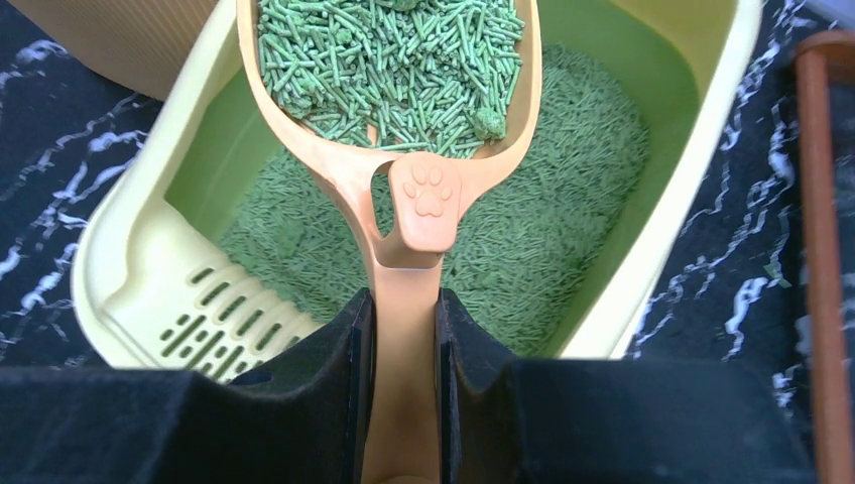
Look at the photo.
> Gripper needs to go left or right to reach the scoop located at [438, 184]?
Right.
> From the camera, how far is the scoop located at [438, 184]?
~11.6 cm.
